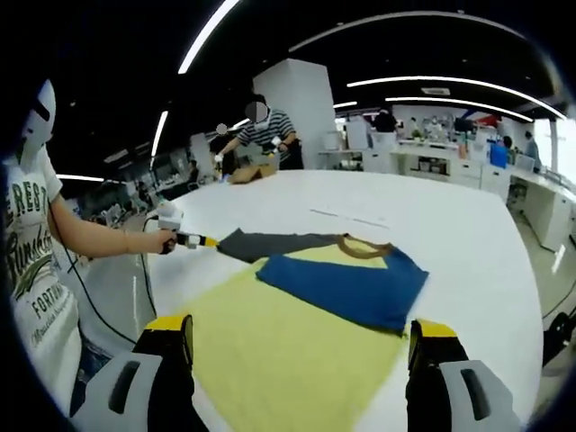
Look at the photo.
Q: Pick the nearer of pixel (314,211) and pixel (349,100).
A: Pixel (314,211) is closer to the camera.
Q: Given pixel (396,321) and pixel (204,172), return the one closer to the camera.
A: Pixel (396,321) sits closer.
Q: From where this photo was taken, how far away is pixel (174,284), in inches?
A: Depth: 16 inches.
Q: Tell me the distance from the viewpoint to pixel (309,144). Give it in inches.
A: It's 116 inches away.
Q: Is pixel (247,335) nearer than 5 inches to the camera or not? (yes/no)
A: No.
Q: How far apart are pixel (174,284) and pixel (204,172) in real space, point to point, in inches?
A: 209 inches or so.
